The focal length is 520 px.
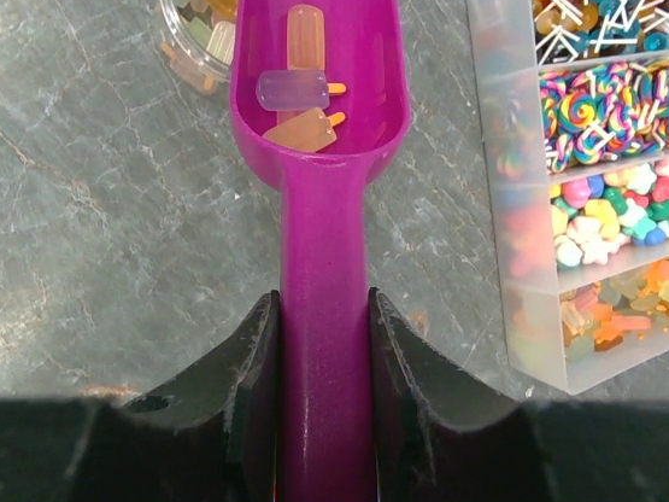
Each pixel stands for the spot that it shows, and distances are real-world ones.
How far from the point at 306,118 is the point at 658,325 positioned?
364 millimetres

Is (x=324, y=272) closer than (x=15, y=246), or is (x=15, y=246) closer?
(x=324, y=272)

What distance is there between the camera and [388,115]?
0.180 m

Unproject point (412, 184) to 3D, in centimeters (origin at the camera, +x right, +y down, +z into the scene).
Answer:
(5.3, -4.5, 35.1)

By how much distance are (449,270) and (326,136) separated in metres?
0.205

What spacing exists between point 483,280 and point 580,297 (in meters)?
0.082

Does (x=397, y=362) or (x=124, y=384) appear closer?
(x=397, y=362)

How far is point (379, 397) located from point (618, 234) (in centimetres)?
35.9

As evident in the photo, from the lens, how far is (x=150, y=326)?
293mm

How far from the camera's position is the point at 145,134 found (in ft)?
0.924

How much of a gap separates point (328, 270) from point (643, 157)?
341mm

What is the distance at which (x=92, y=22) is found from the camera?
0.265 metres

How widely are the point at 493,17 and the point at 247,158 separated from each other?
0.789ft

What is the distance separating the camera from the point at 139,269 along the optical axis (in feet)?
0.944

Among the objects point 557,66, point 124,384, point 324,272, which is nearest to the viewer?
point 324,272

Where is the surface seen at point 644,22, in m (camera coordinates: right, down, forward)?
(0.227, -0.167, 0.377)

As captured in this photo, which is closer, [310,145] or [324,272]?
[324,272]

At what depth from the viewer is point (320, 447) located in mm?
109

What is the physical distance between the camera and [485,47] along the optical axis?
34.5 centimetres

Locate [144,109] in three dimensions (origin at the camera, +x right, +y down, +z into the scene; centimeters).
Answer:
(-10.3, -7.7, 28.0)

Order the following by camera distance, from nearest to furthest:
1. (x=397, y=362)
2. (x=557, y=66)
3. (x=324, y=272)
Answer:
1. (x=397, y=362)
2. (x=324, y=272)
3. (x=557, y=66)

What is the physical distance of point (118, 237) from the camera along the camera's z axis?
0.925 ft

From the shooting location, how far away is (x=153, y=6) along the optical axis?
27.6cm
